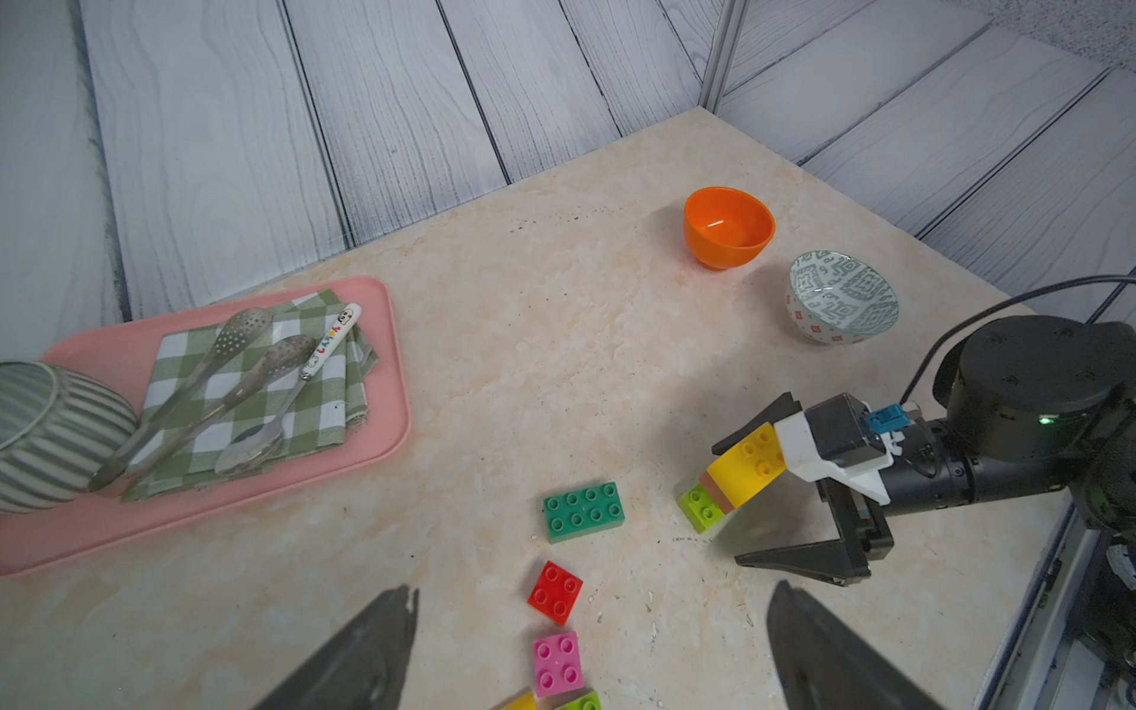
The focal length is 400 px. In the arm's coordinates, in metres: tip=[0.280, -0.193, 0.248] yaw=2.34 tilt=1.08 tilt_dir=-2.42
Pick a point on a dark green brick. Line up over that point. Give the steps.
Dark green brick: at (586, 511)
Where the gripper would land: (556, 650)
Error right in the picture ≈ 0.021 m
Error up in the picture ≈ 0.089 m
Picture right, in the arm's axes = (cos(yaw), sin(yaw)) = (cos(2.34), sin(2.34)) = (-0.696, 0.718)
Picture up, in the arm's axes = (-sin(yaw), cos(yaw)) = (-0.718, -0.696)
Move = error right × picture right + error up × picture up = 0.021 × (-0.696, 0.718) + 0.089 × (-0.718, -0.696) = (-0.079, -0.047) m
Goal = tip + move = (0.280, -0.193) + (-0.079, -0.047) = (0.201, -0.240) m
Length of the move = √((-0.079)² + (-0.047)²) = 0.092 m
Lined up before moving (within 0.02 m)? 0.092 ≥ 0.02, so no
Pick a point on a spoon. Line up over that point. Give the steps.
Spoon: at (262, 439)
Where the gripper would land: (556, 650)
Error right in the picture ≈ -0.247 m
Error up in the picture ≈ 0.135 m
Picture right, in the arm's axes = (cos(yaw), sin(yaw)) = (cos(2.34), sin(2.34)) = (-0.696, 0.718)
Picture up, in the arm's axes = (-sin(yaw), cos(yaw)) = (-0.718, -0.696)
Move = error right × picture right + error up × picture up = -0.247 × (-0.696, 0.718) + 0.135 × (-0.718, -0.696) = (0.075, -0.271) m
Goal = tip + move = (0.280, -0.193) + (0.075, -0.271) = (0.355, -0.464) m
Length of the move = √(0.075² + (-0.271)²) = 0.281 m
Lined up before moving (within 0.02 m)? 0.281 ≥ 0.02, so no
